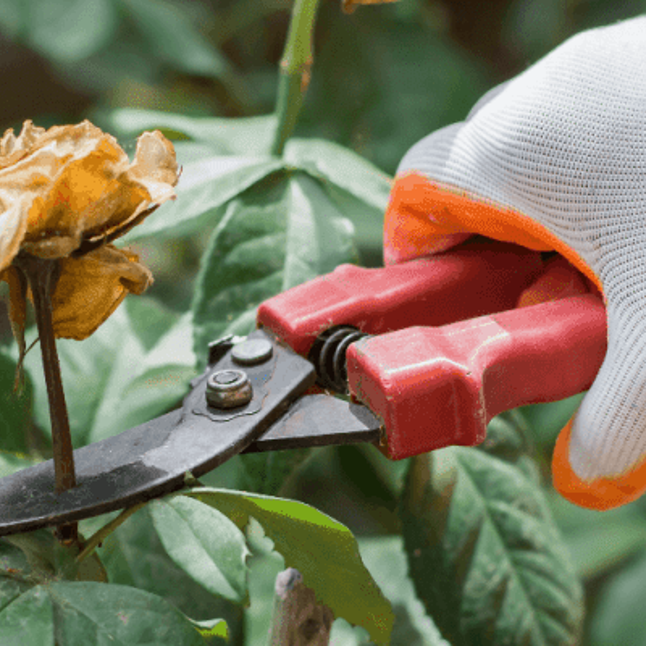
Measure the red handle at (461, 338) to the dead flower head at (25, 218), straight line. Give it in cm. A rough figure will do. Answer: A string stretched from the red handle at (461, 338) to the dead flower head at (25, 218) would measure 10 cm.
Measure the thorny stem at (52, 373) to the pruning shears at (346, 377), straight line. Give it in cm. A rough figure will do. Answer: A string stretched from the thorny stem at (52, 373) to the pruning shears at (346, 377) would measure 7 cm.
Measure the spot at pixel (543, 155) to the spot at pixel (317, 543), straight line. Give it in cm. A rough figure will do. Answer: A string stretched from the spot at pixel (543, 155) to the spot at pixel (317, 543) would measure 10 cm.
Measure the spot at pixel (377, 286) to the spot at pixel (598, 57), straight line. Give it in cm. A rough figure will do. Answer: A string stretched from the spot at pixel (377, 286) to the spot at pixel (598, 57) would measure 7 cm.
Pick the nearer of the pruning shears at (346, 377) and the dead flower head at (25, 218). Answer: Comparing the pruning shears at (346, 377) and the dead flower head at (25, 218), the smaller distance from the camera belongs to the dead flower head.
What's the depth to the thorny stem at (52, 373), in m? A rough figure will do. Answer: The thorny stem at (52, 373) sits 0.29 m from the camera.
